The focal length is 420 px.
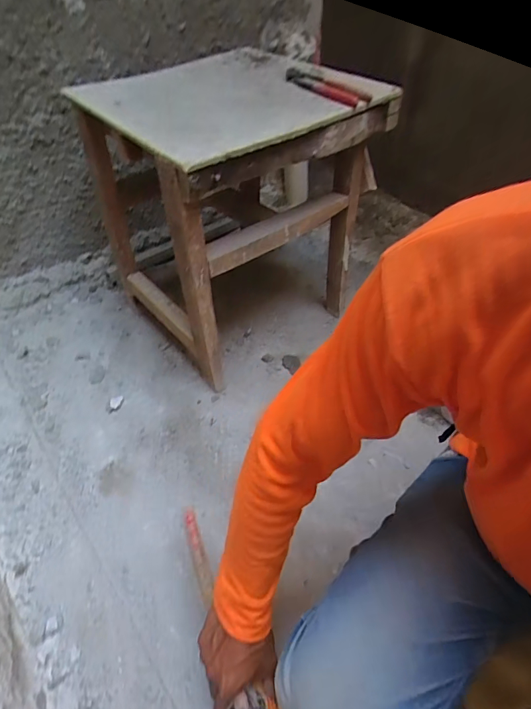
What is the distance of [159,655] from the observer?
25.44 inches

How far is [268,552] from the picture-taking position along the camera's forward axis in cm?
48.7

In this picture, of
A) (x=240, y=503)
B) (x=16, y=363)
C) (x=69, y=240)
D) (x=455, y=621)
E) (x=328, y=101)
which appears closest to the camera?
(x=455, y=621)

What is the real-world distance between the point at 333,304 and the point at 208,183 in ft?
1.95

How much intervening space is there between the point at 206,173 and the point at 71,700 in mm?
790

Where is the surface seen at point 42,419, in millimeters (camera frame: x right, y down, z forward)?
(-525, 154, 979)

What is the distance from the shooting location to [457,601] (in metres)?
0.39

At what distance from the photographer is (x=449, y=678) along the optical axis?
1.215 feet

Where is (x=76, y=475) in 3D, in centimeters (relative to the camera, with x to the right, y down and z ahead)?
(-39.8, 25.5, 87.6)

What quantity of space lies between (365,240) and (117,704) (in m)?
1.37

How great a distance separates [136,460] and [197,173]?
60.6 centimetres

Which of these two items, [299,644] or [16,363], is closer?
[299,644]

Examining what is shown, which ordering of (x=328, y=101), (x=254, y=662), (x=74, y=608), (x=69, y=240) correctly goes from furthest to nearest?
(x=69, y=240) > (x=328, y=101) > (x=74, y=608) > (x=254, y=662)

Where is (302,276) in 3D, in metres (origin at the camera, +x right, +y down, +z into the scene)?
(0.120, -0.254, 1.354)

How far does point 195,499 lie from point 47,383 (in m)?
0.52

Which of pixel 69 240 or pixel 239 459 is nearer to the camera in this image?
pixel 239 459

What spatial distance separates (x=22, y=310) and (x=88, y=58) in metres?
0.70

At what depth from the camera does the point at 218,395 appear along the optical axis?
3.340ft

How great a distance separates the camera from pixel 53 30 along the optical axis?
94.4 cm

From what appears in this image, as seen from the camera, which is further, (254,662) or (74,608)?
(74,608)

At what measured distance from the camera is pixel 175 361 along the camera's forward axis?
3.632 feet

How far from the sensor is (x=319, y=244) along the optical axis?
1455 millimetres

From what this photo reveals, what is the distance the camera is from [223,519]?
32.00 inches
